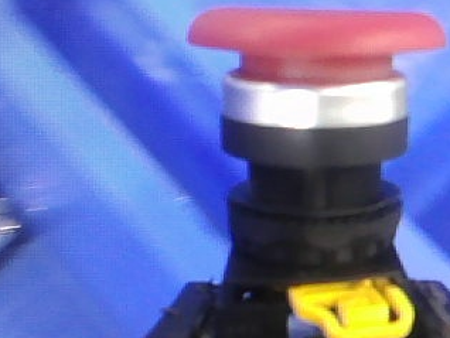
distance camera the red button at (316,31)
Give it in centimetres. 9.5 cm
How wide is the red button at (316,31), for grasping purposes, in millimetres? 10 mm
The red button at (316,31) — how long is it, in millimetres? 37 mm
